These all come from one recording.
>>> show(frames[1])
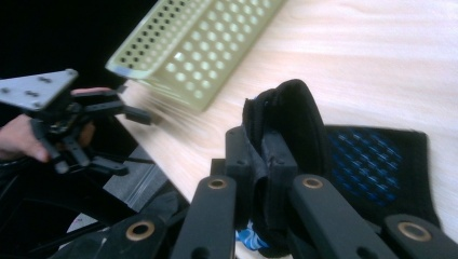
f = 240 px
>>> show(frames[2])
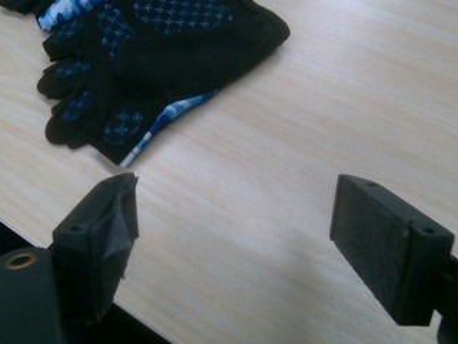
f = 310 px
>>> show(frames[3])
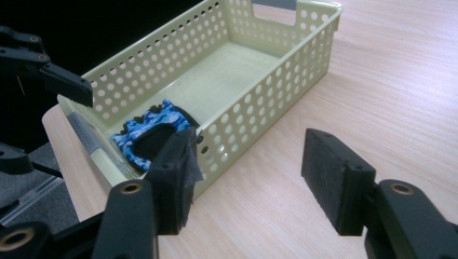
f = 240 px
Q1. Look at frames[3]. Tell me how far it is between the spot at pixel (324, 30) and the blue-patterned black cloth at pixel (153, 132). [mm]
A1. approx. 227 mm

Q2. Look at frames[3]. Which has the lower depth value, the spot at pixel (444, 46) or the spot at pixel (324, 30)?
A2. the spot at pixel (324, 30)

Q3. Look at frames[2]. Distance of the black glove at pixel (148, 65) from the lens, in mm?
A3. approx. 150 mm

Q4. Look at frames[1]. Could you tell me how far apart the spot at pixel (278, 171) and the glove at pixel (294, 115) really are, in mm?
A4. approx. 39 mm

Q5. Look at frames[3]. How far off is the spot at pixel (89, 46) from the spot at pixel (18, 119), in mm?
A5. approx. 588 mm

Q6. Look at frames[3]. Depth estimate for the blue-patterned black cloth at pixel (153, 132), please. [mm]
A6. approx. 287 mm

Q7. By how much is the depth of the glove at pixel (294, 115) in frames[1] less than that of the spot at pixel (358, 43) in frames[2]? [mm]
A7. 67 mm

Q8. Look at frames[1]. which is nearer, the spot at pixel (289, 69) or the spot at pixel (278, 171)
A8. the spot at pixel (278, 171)

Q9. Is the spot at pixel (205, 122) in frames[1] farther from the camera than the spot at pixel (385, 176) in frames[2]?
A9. yes

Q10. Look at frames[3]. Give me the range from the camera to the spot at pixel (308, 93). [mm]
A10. approx. 300 mm

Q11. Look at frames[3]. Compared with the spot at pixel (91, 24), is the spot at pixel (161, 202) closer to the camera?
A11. yes

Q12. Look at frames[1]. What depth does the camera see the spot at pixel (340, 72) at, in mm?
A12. approx. 203 mm

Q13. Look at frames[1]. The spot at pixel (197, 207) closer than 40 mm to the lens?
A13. no

